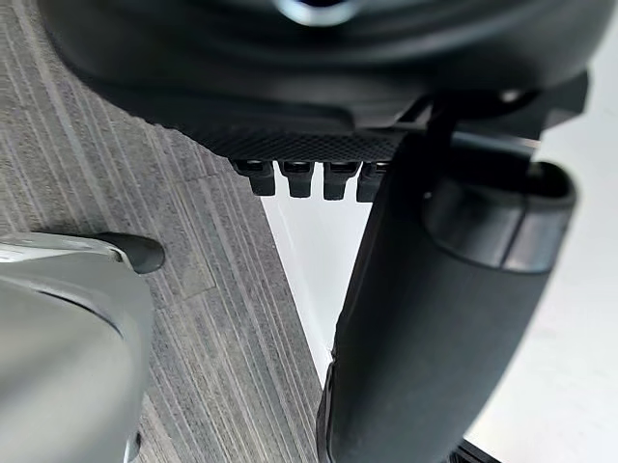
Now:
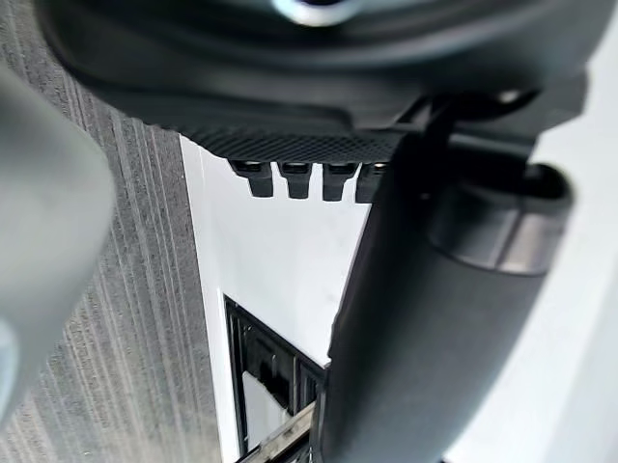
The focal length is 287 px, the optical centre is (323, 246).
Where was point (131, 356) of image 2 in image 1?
[260, 426]
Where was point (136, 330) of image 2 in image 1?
[260, 399]
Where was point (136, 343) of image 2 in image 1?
[262, 413]
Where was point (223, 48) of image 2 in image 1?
on the gripper
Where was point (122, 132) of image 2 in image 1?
[220, 224]
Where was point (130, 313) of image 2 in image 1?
[252, 383]
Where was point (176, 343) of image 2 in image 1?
[296, 407]
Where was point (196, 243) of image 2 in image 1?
[296, 305]
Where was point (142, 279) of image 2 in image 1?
[257, 349]
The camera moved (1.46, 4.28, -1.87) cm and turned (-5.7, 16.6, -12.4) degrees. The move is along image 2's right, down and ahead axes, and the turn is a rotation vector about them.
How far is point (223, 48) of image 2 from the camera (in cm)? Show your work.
Same point in image 1: it moves with the camera, so can't triangulate
Estimated depth: about 4.0 cm
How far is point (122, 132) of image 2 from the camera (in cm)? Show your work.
Same point in image 1: (220, 224)
Lens distortion: small
Corrected for the turn = (220, 224) rotated by (5.7, -16.6, 12.4) degrees = (122, 153)
Shift in y = 153 - 132 = 21 px
Pixels from centre = 153 - 246 = -93 px
Depth = (focal length * move down - pixels from centre * move ahead) / shift = (287 * 4.28 - (-93) * (-1.87)) / 21 = (1228.36 - 173.91) / 21 = 1054.45 / 21 = 50.2 cm
